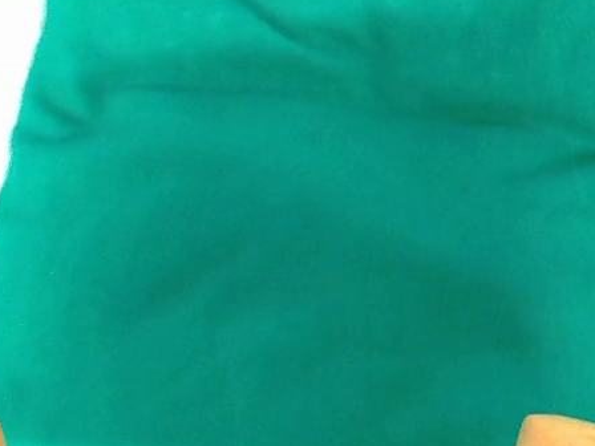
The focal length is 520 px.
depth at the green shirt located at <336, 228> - 15.7 cm
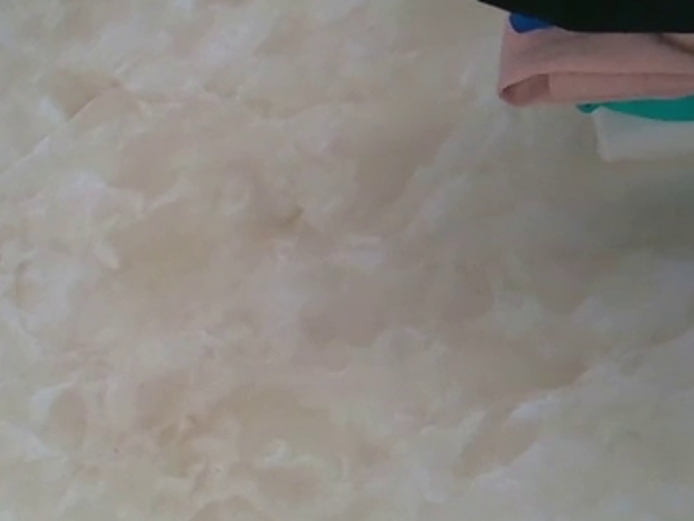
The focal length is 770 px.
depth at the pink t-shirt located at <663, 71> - 19.7 cm
